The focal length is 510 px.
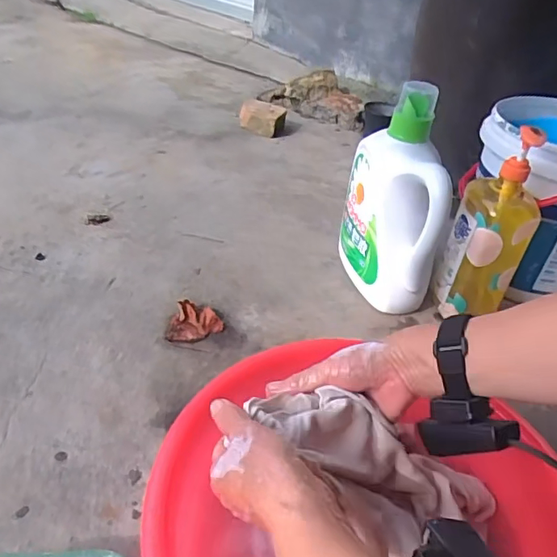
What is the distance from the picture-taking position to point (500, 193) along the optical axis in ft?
2.27

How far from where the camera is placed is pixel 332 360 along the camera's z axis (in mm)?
455

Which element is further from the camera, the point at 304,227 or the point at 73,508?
the point at 304,227

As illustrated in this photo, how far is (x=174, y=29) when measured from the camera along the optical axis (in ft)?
6.73

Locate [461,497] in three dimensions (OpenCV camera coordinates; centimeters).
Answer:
(17.4, 20.9, 48.5)

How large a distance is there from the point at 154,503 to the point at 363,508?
0.16m

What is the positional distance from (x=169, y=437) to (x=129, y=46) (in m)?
1.84

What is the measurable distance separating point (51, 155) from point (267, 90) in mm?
769

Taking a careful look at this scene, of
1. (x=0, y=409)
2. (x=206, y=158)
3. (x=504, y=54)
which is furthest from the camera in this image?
(x=206, y=158)

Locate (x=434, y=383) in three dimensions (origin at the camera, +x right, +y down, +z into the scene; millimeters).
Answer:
(128, 86, 418)

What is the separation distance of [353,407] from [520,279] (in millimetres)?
528

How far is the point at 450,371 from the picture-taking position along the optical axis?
1.286ft

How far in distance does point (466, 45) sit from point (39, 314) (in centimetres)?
87.2

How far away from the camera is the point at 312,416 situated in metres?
0.42

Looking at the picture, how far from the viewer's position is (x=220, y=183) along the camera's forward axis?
110.1 centimetres

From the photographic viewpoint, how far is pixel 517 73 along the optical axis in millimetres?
1035

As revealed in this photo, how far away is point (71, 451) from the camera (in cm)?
55.7

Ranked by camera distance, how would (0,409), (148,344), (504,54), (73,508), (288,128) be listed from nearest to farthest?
1. (73,508)
2. (0,409)
3. (148,344)
4. (504,54)
5. (288,128)

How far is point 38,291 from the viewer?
2.513ft

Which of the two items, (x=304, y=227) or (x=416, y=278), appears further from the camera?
(x=304, y=227)

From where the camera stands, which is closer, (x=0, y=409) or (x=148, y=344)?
(x=0, y=409)

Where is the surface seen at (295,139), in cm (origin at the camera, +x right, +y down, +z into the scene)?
(4.6, -36.9, 135.2)

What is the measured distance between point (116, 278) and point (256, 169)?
49.1 centimetres
